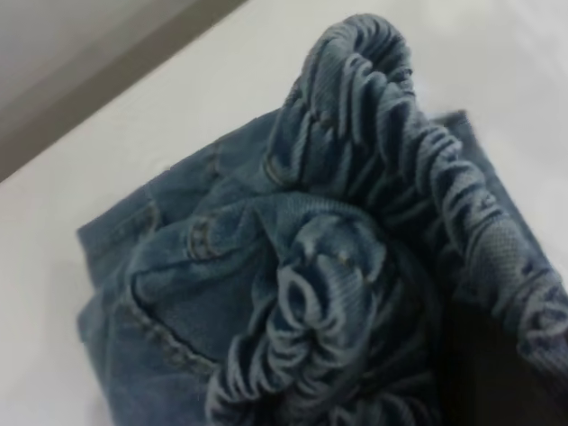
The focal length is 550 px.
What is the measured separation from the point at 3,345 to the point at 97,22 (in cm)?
20.1

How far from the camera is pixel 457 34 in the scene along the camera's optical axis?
0.429 m

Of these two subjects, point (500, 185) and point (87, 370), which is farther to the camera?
point (500, 185)

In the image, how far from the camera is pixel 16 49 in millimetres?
317

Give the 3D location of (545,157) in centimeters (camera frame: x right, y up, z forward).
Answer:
(19.7, 4.2, 41.7)

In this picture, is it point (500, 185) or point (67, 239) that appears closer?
point (67, 239)

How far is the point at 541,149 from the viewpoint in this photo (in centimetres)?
41.8

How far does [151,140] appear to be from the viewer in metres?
0.356

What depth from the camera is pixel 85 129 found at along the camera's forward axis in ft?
1.150

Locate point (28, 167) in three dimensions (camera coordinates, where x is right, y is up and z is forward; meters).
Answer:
(-0.154, 0.027, 0.338)

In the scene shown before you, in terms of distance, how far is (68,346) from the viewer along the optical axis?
314mm

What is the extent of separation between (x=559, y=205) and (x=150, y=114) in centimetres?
29.9

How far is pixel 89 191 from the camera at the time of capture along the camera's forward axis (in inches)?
13.42

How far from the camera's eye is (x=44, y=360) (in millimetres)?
309

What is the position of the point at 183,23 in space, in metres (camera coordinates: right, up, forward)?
(-0.070, 0.131, 0.387)

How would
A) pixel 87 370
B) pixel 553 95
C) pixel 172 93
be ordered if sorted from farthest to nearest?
pixel 553 95
pixel 172 93
pixel 87 370

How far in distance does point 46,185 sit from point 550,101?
1.215 ft

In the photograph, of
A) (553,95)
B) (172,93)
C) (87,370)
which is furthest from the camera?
(553,95)

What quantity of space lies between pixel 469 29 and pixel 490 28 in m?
0.019

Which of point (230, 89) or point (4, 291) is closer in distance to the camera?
point (4, 291)

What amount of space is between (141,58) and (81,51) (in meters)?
0.039

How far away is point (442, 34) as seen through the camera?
0.426m
